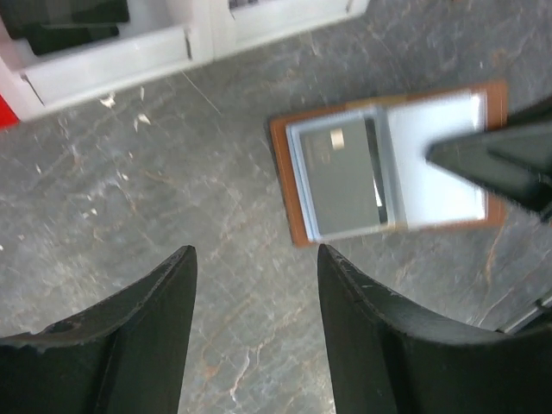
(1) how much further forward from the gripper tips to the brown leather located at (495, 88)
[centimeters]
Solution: 12 centimeters
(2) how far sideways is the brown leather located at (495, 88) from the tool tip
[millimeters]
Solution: right 148 millimeters
